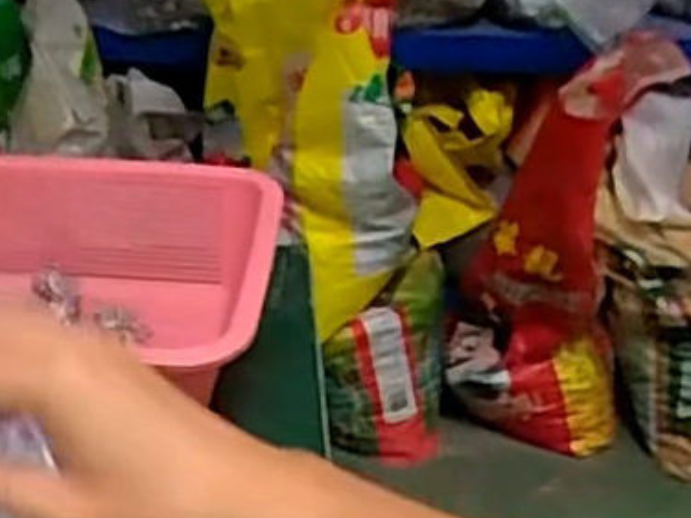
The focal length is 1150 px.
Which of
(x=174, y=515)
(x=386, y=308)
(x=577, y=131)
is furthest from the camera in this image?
(x=386, y=308)

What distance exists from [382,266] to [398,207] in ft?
0.296

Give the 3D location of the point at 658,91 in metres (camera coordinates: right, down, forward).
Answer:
(0.477, -0.255, 1.869)

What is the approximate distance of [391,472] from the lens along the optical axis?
1861mm

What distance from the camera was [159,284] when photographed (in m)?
0.750

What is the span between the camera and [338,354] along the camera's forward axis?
5.725ft

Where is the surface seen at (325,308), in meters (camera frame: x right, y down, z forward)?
(-0.031, 0.073, 1.672)

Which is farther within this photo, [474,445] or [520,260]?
[474,445]

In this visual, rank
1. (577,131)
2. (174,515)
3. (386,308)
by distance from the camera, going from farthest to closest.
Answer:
(386,308) > (577,131) > (174,515)

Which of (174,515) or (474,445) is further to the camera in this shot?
(474,445)

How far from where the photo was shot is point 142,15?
70.09 inches

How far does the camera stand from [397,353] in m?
1.820

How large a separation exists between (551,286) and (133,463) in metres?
1.492

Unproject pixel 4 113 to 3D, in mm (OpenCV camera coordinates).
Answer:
(-507, -217, 1681)

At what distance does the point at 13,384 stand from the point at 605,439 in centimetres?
169.3

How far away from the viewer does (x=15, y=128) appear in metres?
1.699

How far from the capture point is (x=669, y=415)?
6.103 feet

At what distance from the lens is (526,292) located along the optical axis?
175.9 centimetres

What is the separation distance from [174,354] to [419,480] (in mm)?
1388

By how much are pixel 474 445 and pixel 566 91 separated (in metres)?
0.619

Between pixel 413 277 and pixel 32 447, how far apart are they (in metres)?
1.527

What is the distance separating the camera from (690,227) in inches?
72.55
